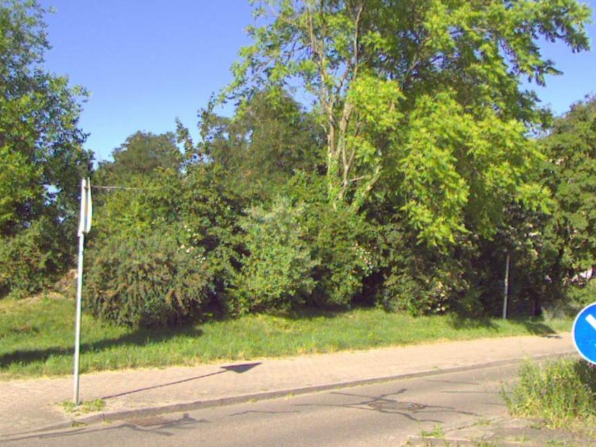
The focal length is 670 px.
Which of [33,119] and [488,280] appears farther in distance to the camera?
[488,280]

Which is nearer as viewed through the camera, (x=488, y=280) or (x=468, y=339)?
(x=468, y=339)

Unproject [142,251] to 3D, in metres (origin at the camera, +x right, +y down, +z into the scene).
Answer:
(-4.05, 0.69, 17.19)

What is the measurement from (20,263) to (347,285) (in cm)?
1004

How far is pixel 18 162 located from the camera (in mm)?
18501

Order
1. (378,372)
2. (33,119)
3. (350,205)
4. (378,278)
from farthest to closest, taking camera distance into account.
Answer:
1. (378,278)
2. (350,205)
3. (33,119)
4. (378,372)

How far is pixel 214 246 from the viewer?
66.0 feet

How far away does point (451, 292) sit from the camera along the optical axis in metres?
25.3

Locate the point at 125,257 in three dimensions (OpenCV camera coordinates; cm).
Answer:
(-444, 83, 1691)

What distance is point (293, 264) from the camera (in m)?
19.2

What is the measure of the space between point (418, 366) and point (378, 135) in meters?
9.98

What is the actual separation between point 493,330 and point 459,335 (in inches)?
89.4

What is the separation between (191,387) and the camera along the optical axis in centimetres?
976

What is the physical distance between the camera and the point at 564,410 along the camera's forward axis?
725 cm

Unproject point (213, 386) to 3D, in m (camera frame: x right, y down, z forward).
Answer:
(-1.27, 2.37, 10.00)

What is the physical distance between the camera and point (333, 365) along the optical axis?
1314 centimetres

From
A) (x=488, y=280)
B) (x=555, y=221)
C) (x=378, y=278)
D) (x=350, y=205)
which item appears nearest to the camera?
(x=350, y=205)

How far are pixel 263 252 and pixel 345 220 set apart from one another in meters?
4.05

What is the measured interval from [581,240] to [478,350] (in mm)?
17722

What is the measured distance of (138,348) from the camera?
12.7 m

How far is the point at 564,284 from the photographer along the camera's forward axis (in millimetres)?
33124

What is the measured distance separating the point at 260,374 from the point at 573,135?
79.1ft
